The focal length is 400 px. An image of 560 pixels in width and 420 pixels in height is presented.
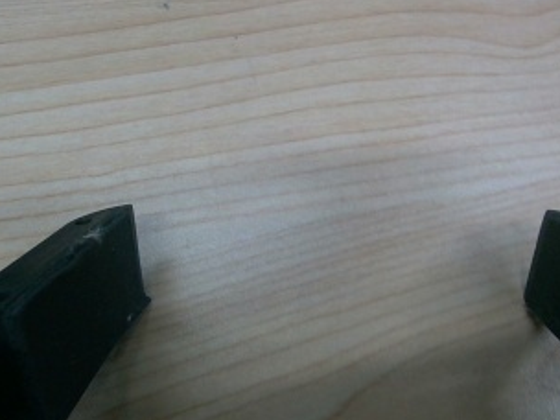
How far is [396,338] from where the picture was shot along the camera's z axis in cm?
10.1

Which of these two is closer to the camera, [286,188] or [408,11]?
[286,188]

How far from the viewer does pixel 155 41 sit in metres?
0.14

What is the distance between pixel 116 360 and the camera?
0.10 metres

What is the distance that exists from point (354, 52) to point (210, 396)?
4.57 inches

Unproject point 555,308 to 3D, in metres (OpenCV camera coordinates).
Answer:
(0.057, 0.021, 0.080)

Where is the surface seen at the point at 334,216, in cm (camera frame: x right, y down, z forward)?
(1.6, 0.2, 11.5)

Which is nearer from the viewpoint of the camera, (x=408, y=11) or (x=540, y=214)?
(x=540, y=214)

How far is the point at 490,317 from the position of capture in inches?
4.01

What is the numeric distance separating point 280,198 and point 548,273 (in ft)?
0.23

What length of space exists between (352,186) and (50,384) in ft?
0.28

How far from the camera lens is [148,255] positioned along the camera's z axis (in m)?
0.11

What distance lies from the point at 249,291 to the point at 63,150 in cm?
7.5

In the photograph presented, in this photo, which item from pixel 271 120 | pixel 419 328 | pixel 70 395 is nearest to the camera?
pixel 70 395

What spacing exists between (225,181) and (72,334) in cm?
6.3

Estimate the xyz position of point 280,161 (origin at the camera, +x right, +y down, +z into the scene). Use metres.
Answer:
(0.000, -0.015, 0.122)

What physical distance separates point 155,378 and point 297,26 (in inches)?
4.82

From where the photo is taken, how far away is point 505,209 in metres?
0.11

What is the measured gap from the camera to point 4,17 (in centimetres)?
15.0

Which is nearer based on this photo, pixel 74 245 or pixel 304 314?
pixel 74 245

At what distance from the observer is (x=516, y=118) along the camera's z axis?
123mm

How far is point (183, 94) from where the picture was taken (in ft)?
0.44

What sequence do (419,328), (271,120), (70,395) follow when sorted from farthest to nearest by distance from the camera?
(271,120) > (419,328) > (70,395)
